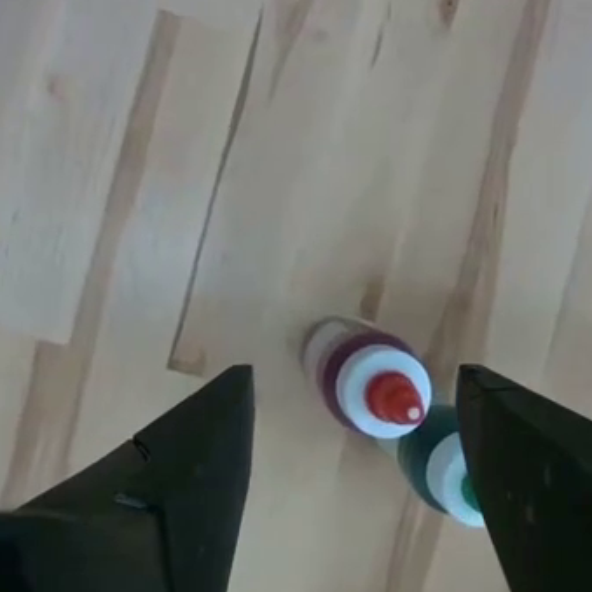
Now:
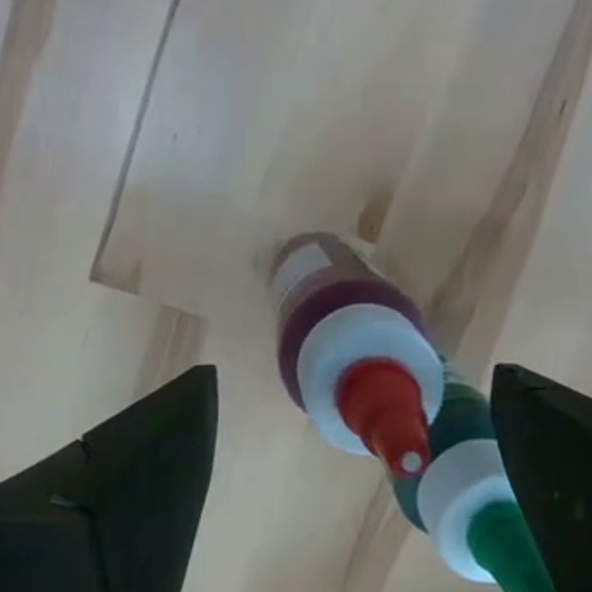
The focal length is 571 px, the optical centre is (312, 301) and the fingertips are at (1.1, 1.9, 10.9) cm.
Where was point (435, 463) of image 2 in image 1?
[434, 451]
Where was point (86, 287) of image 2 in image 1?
[164, 374]
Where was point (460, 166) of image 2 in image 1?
[429, 260]
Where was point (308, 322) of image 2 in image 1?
[337, 365]
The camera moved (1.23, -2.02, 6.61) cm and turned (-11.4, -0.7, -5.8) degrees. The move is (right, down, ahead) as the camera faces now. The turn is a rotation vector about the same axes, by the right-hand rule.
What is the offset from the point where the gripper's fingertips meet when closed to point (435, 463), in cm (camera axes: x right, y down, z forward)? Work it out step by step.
Same point in image 1: (434, 451)
Lens distortion: small
Corrected for the turn = (434, 451) rotated by (11.4, 0.7, 5.8) degrees = (427, 346)
Disparity in y = 346 - 463 = -117 px
Pixels from centre = 346 - 301 = 45 px
Depth = (focal length * move down - pixels from centre * move ahead) / disparity = (571 * (-2.02) - 45 * 6.61) / (-117) = (-1153.42 - 297.45) / (-117) = -1450.87 / (-117) = 12.4 cm
Right of the camera = (x - centre x) * depth / focal length = (435 - 312) * 12.4 / 571 = 2.7 cm
Down from the camera = (y - centre y) * depth / focal length = (463 - 301) * 12.4 / 571 = 3.5 cm
From the fingertips = (right, down, depth) - fingertips = (2.7, 3.5, 12.4) - (1.1, 1.9, 10.9) = (1.6, 1.6, 1.5) cm
Would closing now pinch that exact spot? no
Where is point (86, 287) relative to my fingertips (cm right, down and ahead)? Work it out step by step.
Same point in image 1: (164, 374)
Lens distortion: small
Corrected for the turn = (164, 374) rotated by (11.4, 0.7, 5.8) degrees = (171, 245)
Disparity in x = 171 - 86 = 85 px
Pixels from centre = 171 - 312 = -141 px
Depth = (focal length * move right - pixels from centre * move ahead) / disparity = (571 * 1.23 - (-141) * 6.61) / 85 = (702.33 - (-932.01)) / 85 = 1634.34 / 85 = 19.2 cm
Right of the camera = (x - centre x) * depth / focal length = (86 - 312) * 19.2 / 571 = -7.6 cm
Down from the camera = (y - centre y) * depth / focal length = (287 - 301) * 19.2 / 571 = -0.5 cm
From the fingertips = (right, down, depth) - fingertips = (-7.6, -0.5, 19.2) - (1.1, 1.9, 10.9) = (-8.7, -2.4, 8.3) cm
Would closing now pinch that exact spot? no
